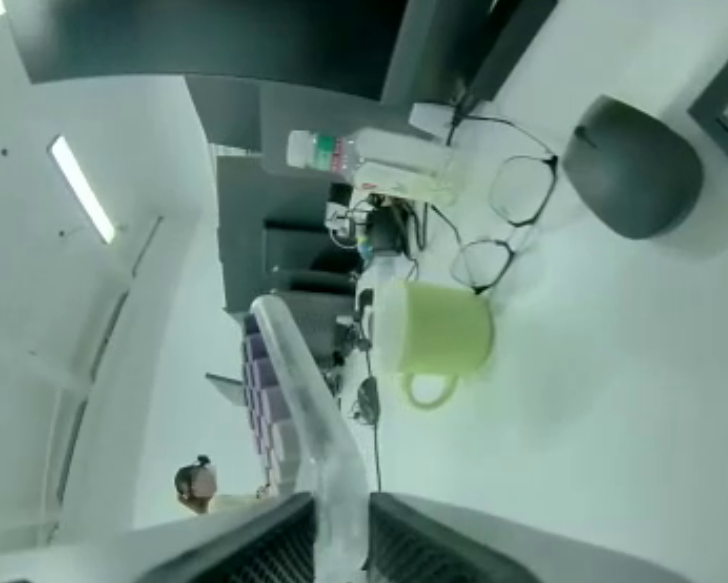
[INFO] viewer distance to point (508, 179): 27.4 centimetres
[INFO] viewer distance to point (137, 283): 338.4 centimetres
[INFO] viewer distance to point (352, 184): 35.9 centimetres
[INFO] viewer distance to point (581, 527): 13.5 centimetres
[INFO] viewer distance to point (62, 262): 236.7 centimetres
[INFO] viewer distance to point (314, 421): 10.9 centimetres
